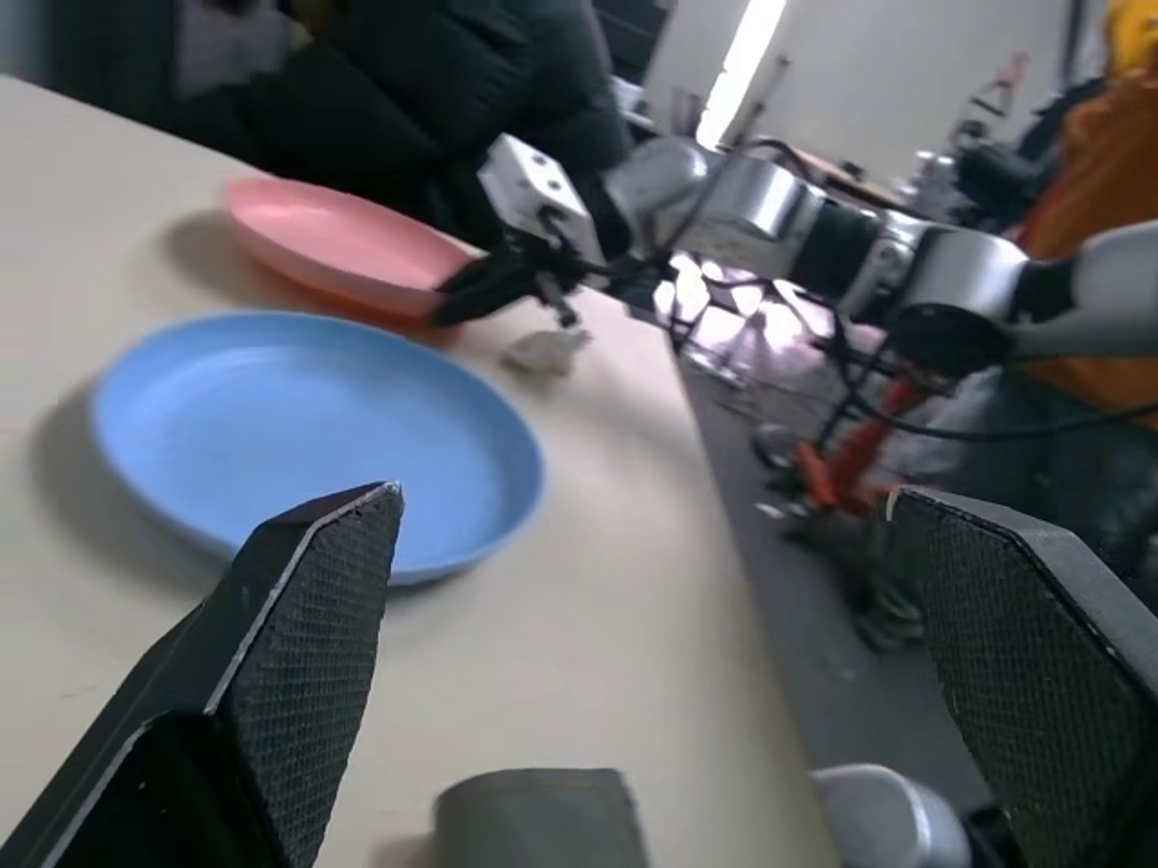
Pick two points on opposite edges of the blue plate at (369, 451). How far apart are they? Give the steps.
True span ≈ 18.8 cm
Endpoints: (92, 402), (543, 482)
Span in pixels = √((543 − 92)² + (482 − 402)²) = 458 px
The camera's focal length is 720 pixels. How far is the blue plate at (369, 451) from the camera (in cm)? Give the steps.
Depth = focal length × true span / span in pixels = 720 × 18.8 / 458 = 29.6 cm
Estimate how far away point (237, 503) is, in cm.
27.6
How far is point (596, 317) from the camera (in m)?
0.652
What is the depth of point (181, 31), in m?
0.946
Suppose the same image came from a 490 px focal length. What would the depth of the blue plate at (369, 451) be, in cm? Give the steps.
Depth = focal length × true span / span in pixels = 490 × 18.8 / 458 = 20.1 cm
